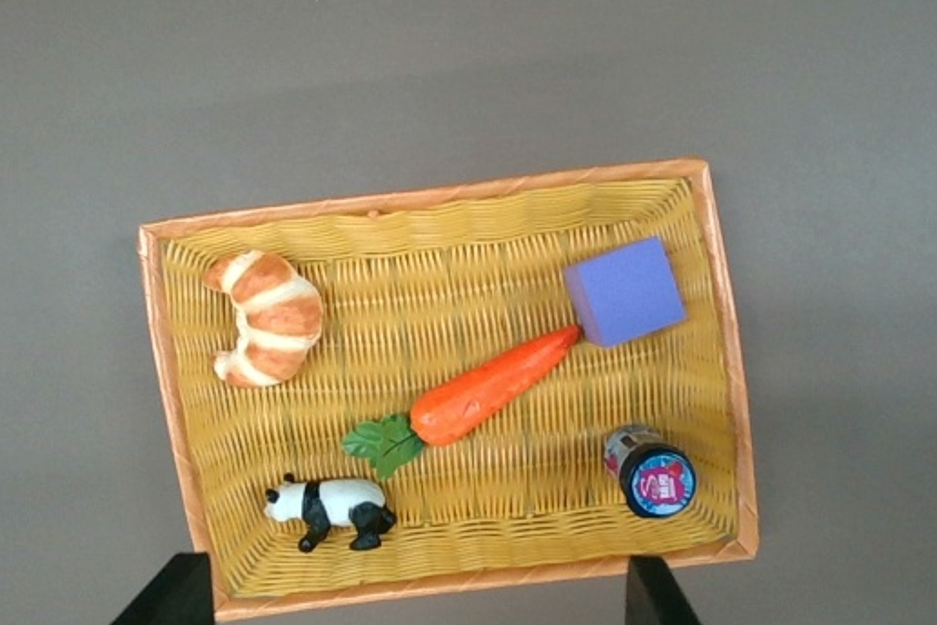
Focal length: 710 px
I need to know whether the small jar is less than 60 cm from the hand's fingertips. Return a boolean. Answer: True
How far does the hand need to go straight ahead to be even with the basket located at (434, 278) (cm)? Tell me briefly. Answer: 38.5 cm more.
how much up/down does the arm need to go, in the end effector's frame, to face the basket straight on
Measure in cm. Answer in a sentence. Answer: It's 6.9 cm up.
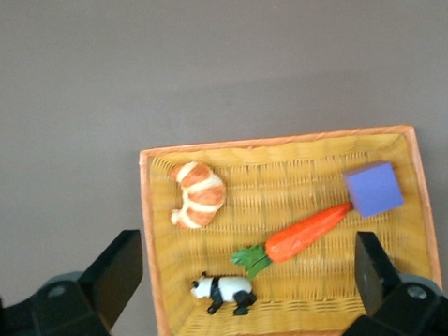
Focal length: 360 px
I need to know whether the basket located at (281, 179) is less than 68 cm from the hand's fingertips. Return a boolean. Answer: True
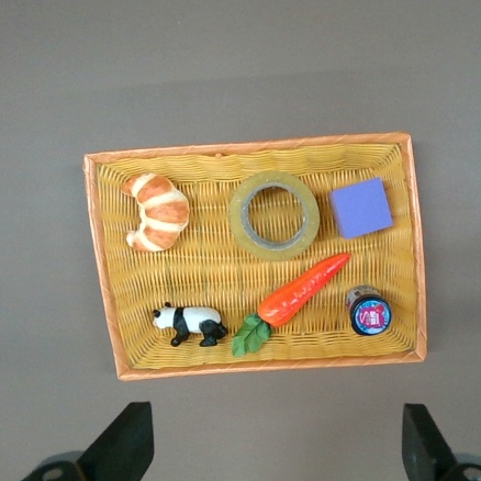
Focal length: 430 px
I need to know whether the basket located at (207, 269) is less than 20 cm from the hand's fingertips. Return a boolean. Answer: False
